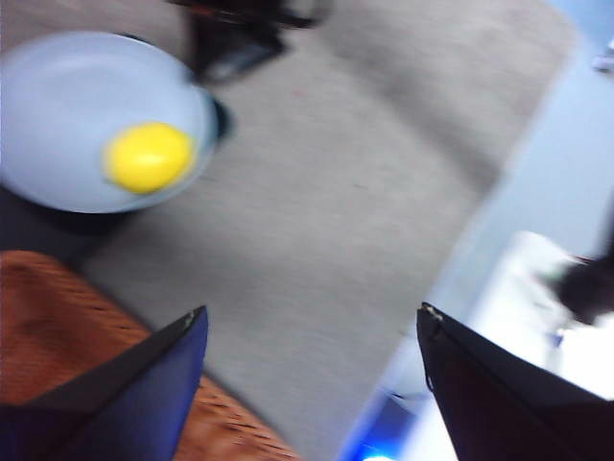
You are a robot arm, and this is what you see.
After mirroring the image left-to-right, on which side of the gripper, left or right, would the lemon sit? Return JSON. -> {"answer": "right"}
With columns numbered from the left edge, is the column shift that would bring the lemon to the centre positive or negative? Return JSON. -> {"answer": "positive"}
